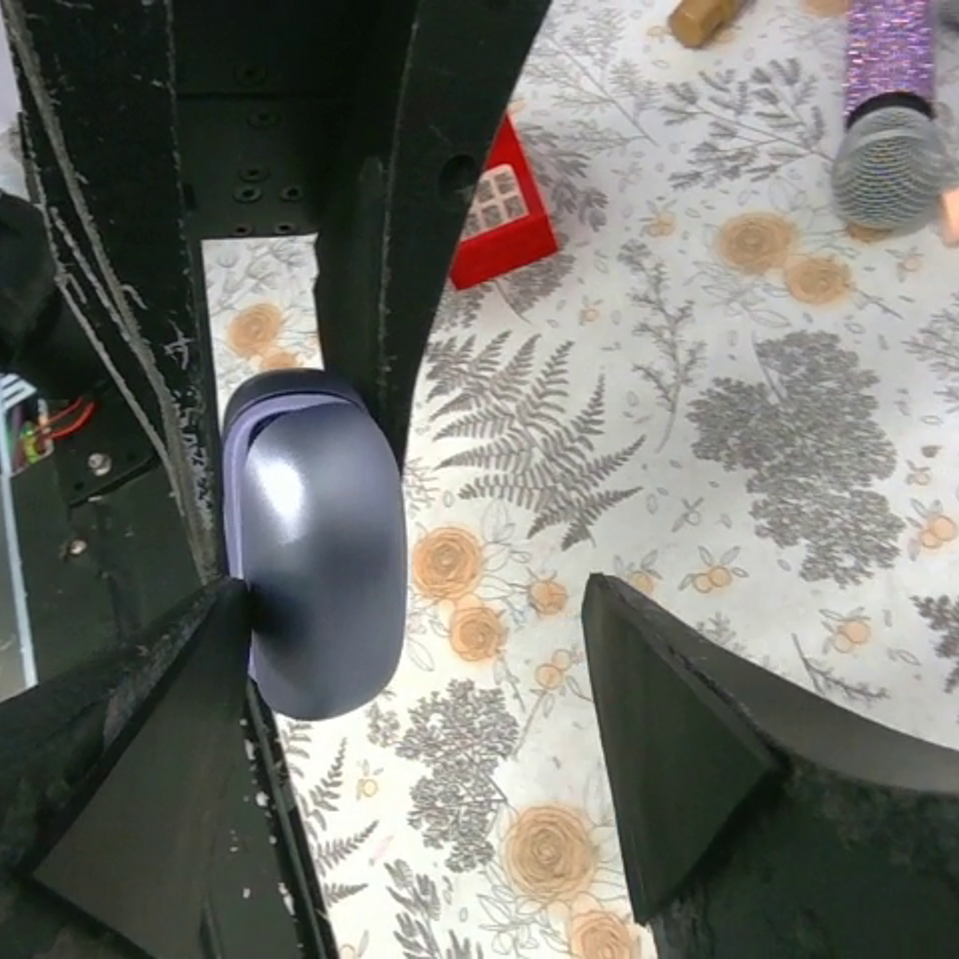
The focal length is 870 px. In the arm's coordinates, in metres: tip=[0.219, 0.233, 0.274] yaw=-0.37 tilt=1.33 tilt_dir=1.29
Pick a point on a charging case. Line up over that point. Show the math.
Charging case: at (316, 524)
Going straight down, the gripper lands at: (627, 778)
Gap right in the image: about -0.009 m
Gap up in the image: about 0.007 m
Image right, in the arm's axes = (cos(yaw), sin(yaw)) = (cos(-0.37), sin(-0.37)) = (0.932, -0.362)
Image up, in the arm's axes = (-sin(yaw), cos(yaw)) = (0.362, 0.932)
Move = gap right * image right + gap up * image up = -0.009 * (0.932, -0.362) + 0.007 * (0.362, 0.932) = (-0.006, 0.010) m
Goal = tip + move = (0.219, 0.233) + (-0.006, 0.010) = (0.213, 0.243) m
Distance to move = sqrt((-0.006)^2 + 0.010^2) = 0.012 m
Already lined up (within 0.02 m)? 0.012 < 0.02, so yes
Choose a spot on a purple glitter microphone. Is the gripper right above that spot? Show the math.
Purple glitter microphone: at (888, 170)
Going straight down, the gripper lands at: (627, 778)
Gap right in the image: about 0.154 m
Gap up in the image: about 0.261 m
Image right, in the arm's axes = (cos(yaw), sin(yaw)) = (cos(-0.37), sin(-0.37)) = (0.932, -0.362)
Image up, in the arm's axes = (-sin(yaw), cos(yaw)) = (0.362, 0.932)
Move = gap right * image right + gap up * image up = 0.154 * (0.932, -0.362) + 0.261 * (0.362, 0.932) = (0.238, 0.188) m
Goal = tip + move = (0.219, 0.233) + (0.238, 0.188) = (0.457, 0.421) m
Distance to move = sqrt(0.238^2 + 0.188^2) = 0.303 m
Lined up (within 0.02 m)? 0.303 >= 0.02, so no
